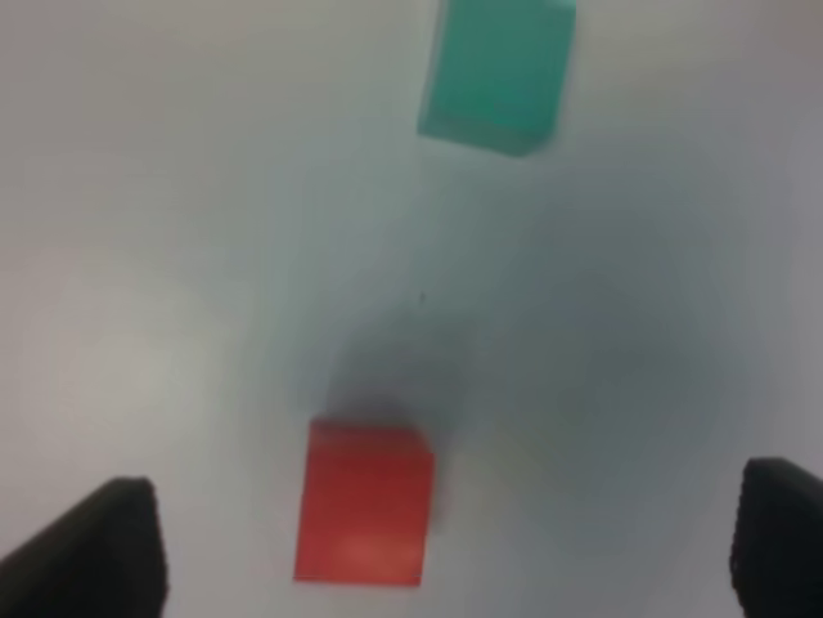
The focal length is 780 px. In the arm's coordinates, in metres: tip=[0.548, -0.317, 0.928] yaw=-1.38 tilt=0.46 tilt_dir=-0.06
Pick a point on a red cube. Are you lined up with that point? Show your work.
Red cube: at (364, 501)
Where the gripper would land: (350, 412)
Offset right in the picture ≈ 0.002 m
Offset up in the picture ≈ -0.024 m
Picture right, in the arm's axes = (cos(yaw), sin(yaw)) = (cos(-1.38), sin(-1.38)) = (0.190, -0.982)
Picture up, in the arm's axes = (-sin(yaw), cos(yaw)) = (0.982, 0.190)
Move = offset right × picture right + offset up × picture up = 0.002 × (0.190, -0.982) + (-0.024) × (0.982, 0.190) = (-0.023, -0.007) m
New position = tip + move = (0.548, -0.317) + (-0.023, -0.007) = (0.525, -0.324) m
Distance to move = √((-0.023)² + (-0.007)²) = 0.024 m
Lined up (within 0.02 m)? 0.024 ≥ 0.02, so no
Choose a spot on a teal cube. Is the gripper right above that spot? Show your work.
Teal cube: at (499, 75)
Where the gripper would land: (350, 412)
Offset right in the picture ≈ 0.042 m
Offset up in the picture ≈ 0.109 m
Picture right, in the arm's axes = (cos(yaw), sin(yaw)) = (cos(-1.38), sin(-1.38)) = (0.190, -0.982)
Picture up, in the arm's axes = (-sin(yaw), cos(yaw)) = (0.982, 0.190)
Move = offset right × picture right + offset up × picture up = 0.042 × (0.190, -0.982) + 0.109 × (0.982, 0.190) = (0.115, -0.021) m
New position = tip + move = (0.548, -0.317) + (0.115, -0.021) = (0.663, -0.338) m
Distance to move = √(0.115² + (-0.021)²) = 0.117 m
Lined up (within 0.02 m)? 0.117 ≥ 0.02, so no
